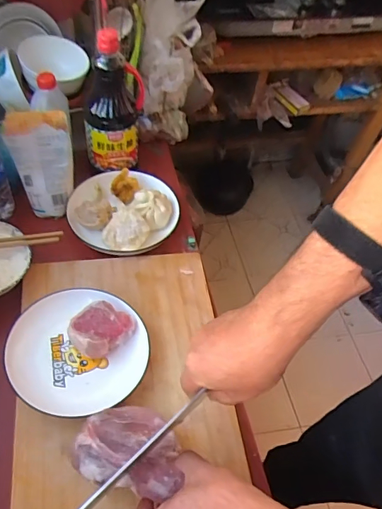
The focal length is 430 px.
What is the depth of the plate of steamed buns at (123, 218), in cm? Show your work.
Edge pixels: (66, 212), (179, 212)
Real size ≈ 20.9 cm
Size in pixels = 179 − 66 = 113 px
Distance from the camera = focal length × real size ÷ size in pixels = 430 × 20.9 ÷ 113 = 79.5 cm
